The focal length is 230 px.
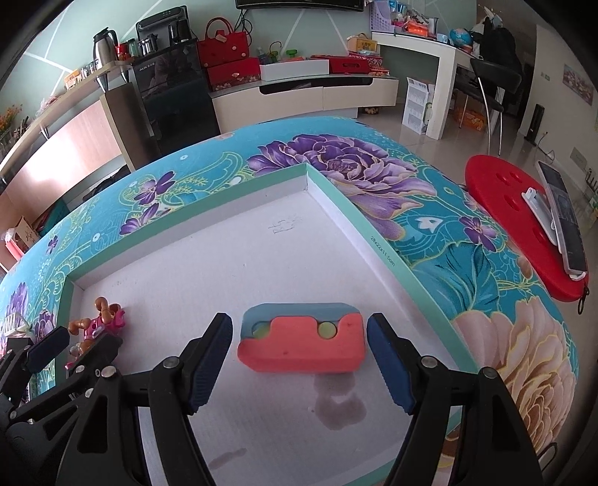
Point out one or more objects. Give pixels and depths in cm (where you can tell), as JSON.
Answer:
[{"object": "dark stain", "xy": [338, 410], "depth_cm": 11.0}, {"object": "box floor", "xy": [299, 261], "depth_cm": 17.5}, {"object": "red stool", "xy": [523, 224]}]

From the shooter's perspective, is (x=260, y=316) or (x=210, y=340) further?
(x=260, y=316)

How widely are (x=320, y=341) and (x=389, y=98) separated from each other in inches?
72.46

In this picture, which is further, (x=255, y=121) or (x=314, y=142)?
(x=255, y=121)

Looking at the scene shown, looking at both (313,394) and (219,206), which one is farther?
(219,206)

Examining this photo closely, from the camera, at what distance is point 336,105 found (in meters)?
1.225

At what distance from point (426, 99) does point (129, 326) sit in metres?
1.720

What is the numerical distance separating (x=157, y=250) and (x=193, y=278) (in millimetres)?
61

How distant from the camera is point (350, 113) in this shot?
1344 mm

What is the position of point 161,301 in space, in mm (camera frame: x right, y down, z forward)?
(-111, 36, 161)

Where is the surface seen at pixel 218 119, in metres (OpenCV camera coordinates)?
(-0.426, -0.733, 1.011)

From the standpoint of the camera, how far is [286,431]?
0.105 metres

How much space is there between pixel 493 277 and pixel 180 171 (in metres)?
0.383

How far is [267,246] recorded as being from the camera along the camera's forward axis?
0.185 meters

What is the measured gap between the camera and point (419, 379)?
0.216 ft

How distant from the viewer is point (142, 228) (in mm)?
175

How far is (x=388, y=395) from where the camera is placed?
112 millimetres

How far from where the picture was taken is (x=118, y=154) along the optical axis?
37.61 inches
